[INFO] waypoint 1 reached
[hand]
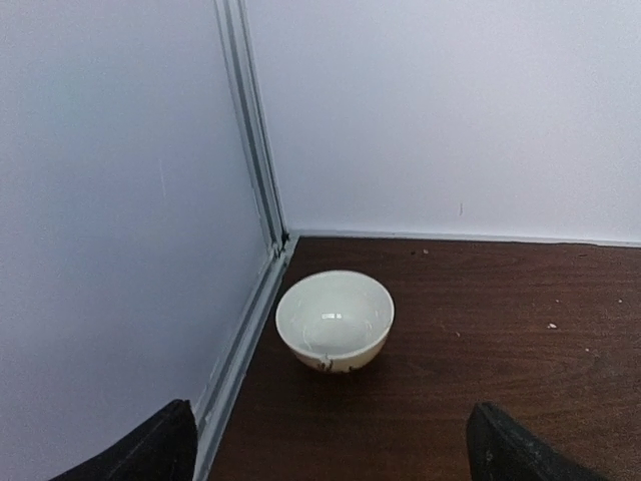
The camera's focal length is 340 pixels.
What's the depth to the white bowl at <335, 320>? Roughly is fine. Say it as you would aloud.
three hundred seventy-four millimetres
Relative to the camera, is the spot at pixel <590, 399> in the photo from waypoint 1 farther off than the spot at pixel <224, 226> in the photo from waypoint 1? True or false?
false
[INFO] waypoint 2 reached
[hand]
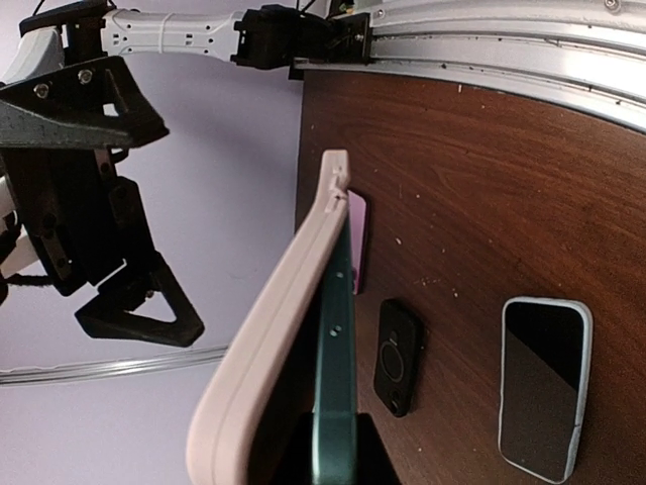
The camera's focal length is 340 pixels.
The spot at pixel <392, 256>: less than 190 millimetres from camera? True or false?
false
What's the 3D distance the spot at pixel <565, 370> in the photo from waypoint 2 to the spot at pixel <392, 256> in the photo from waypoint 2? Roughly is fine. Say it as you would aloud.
two hundred forty-seven millimetres
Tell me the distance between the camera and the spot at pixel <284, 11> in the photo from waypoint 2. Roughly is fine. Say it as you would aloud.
three hundred fifty-six millimetres
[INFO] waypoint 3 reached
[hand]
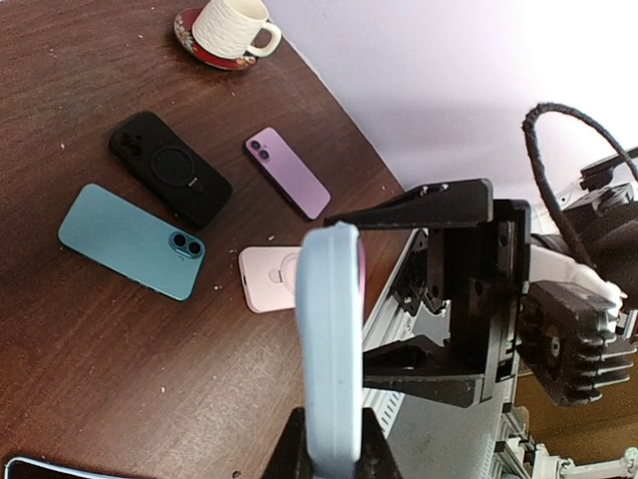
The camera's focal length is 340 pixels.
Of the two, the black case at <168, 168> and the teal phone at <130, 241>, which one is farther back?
the black case
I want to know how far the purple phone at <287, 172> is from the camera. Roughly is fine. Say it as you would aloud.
four hundred sixty-seven millimetres
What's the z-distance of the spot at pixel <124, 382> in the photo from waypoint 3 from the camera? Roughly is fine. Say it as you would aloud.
two hundred forty-four millimetres
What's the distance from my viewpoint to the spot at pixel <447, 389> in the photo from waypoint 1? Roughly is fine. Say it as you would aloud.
three hundred ten millimetres
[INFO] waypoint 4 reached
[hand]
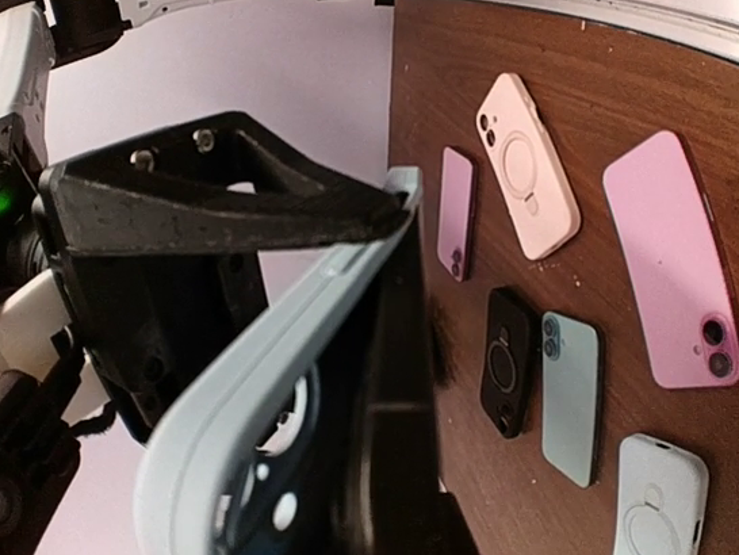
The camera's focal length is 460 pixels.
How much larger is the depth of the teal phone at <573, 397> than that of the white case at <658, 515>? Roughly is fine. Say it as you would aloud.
ninety-eight millimetres
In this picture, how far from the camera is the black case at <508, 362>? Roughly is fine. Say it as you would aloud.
four hundred twenty millimetres
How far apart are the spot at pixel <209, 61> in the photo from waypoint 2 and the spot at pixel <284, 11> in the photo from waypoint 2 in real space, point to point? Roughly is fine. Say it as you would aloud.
two hundred eighty millimetres
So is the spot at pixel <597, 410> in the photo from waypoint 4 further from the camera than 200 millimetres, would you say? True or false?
true
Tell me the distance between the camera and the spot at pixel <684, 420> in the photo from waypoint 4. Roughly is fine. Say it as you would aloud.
two hundred twenty-five millimetres
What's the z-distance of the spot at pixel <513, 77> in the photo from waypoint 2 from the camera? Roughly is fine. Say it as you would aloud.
two hundred eight millimetres
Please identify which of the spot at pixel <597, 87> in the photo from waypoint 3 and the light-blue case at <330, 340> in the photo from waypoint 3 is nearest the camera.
the light-blue case at <330, 340> in the photo from waypoint 3
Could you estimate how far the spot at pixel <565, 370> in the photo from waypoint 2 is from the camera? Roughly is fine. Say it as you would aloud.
one hundred eighty-eight millimetres
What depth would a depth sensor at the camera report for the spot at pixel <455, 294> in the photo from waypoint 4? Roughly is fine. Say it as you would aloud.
five hundred fifty-three millimetres
